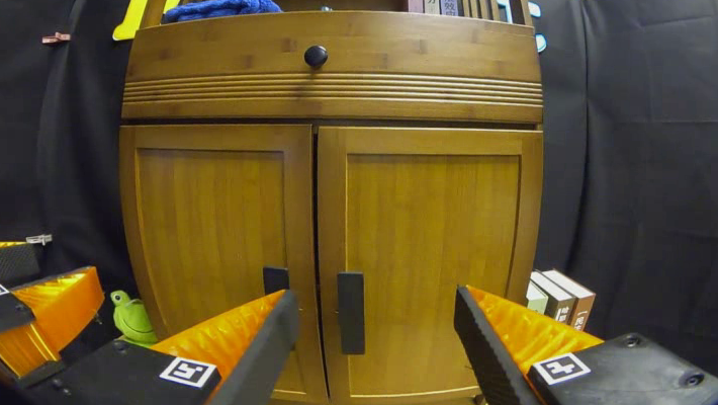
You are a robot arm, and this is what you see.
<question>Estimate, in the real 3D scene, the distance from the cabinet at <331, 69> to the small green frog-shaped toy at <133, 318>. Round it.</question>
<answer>24 inches.</answer>
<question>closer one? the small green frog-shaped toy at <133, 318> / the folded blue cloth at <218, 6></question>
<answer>The folded blue cloth.</answer>
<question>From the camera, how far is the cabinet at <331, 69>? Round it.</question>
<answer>13 inches.</answer>
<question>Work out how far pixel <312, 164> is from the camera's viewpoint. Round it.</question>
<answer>14 inches.</answer>
